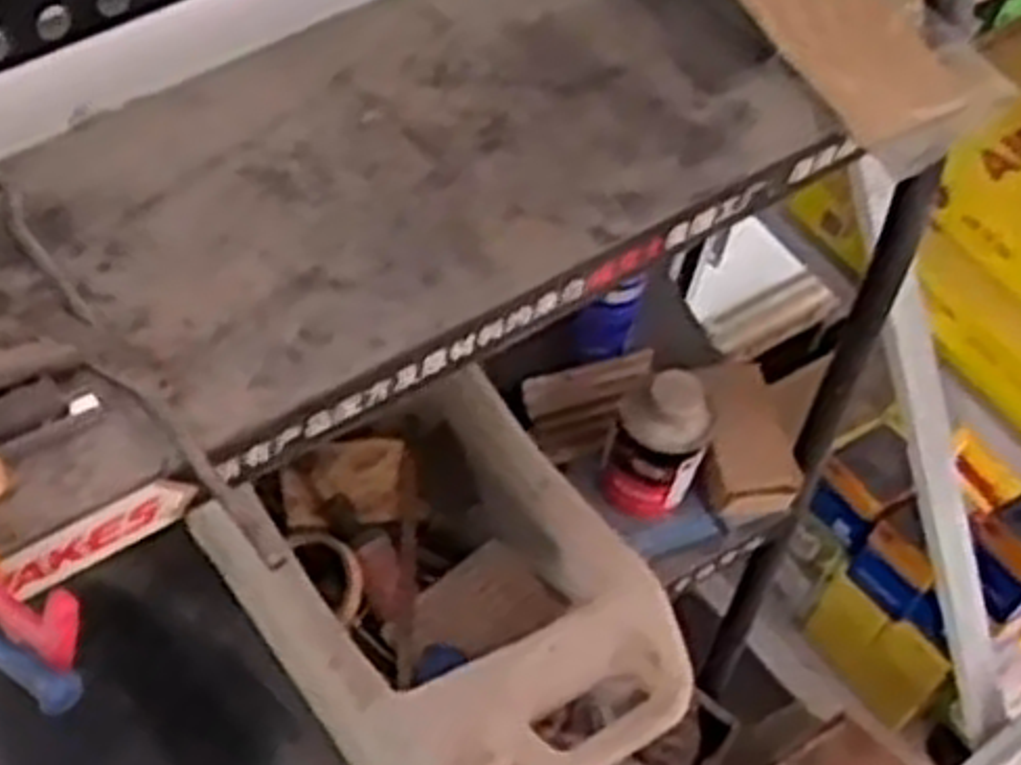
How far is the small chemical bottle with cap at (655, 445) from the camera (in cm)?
98.1
